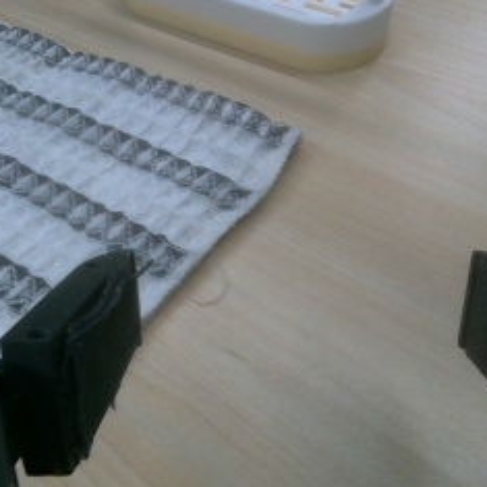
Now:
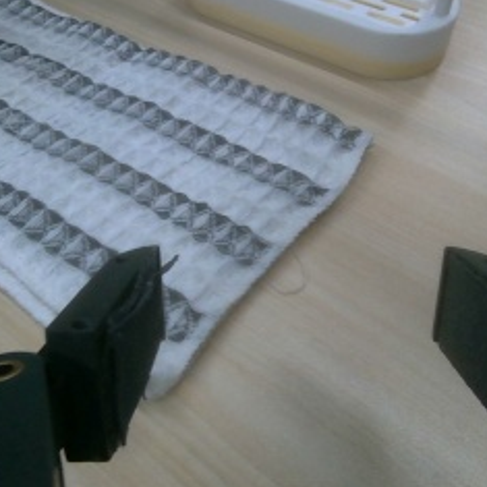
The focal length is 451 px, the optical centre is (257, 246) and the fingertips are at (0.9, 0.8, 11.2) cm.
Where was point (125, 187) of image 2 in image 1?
[41, 199]
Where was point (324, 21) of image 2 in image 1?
[258, 16]
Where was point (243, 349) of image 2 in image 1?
[156, 365]
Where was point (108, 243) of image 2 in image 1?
[18, 259]
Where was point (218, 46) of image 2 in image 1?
[151, 46]
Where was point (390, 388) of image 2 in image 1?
[308, 403]
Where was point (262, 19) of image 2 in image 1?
[195, 17]
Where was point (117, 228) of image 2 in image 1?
[28, 244]
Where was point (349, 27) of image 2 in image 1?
[283, 21]
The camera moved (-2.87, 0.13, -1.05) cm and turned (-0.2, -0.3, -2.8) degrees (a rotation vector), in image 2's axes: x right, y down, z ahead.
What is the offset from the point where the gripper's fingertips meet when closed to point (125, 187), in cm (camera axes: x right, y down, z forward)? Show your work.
Same point in image 1: (41, 199)
Lens distortion: small
Without the rotation = (41, 199) rotated by (0.2, 0.3, 2.8) degrees = (46, 187)
Disparity in x = 46 - 125 = -79 px
Pixels from centre = 46 - 257 = -211 px
Depth = (focal length · move right - pixels from centre · move ahead) / disparity = (451 · (-2.87) - (-211) · (-1.05)) / (-79) = (-1294.37 - 221.55) / (-79) = -1515.92 / (-79) = 19.2 cm
Right of the camera = (x - centre x) · depth / focal length = (125 - 257) · 19.2 / 451 = -5.6 cm
Down from the camera = (y - centre y) · depth / focal length = (187 - 246) · 19.2 / 451 = -2.5 cm
From the fingertips = (right, down, depth) - fingertips = (-5.6, -2.5, 19.2) - (0.9, 0.8, 11.2) = (-6.5, -3.3, 8.0) cm
Is that point where the fingertips would close? no
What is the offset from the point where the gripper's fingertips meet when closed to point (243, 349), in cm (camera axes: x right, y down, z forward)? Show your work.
Same point in image 1: (156, 365)
Lens distortion: small
Without the rotation = (156, 365) rotated by (0.2, 0.3, 2.8) degrees = (153, 358)
Disparity in x = 153 - 243 = -90 px
Pixels from centre = 153 - 257 = -104 px
Depth = (focal length · move right - pixels from centre · move ahead) / disparity = (451 · (-2.87) - (-104) · (-1.05)) / (-90) = (-1294.37 - 109.2) / (-90) = -1403.57 / (-90) = 15.6 cm
Right of the camera = (x - centre x) · depth / focal length = (243 - 257) · 15.6 / 451 = -0.5 cm
Down from the camera = (y - centre y) · depth / focal length = (349 - 246) · 15.6 / 451 = 3.6 cm
From the fingertips = (right, down, depth) - fingertips = (-0.5, 3.6, 15.6) - (0.9, 0.8, 11.2) = (-1.4, 2.8, 4.4) cm
Is that point where the fingertips would close? no
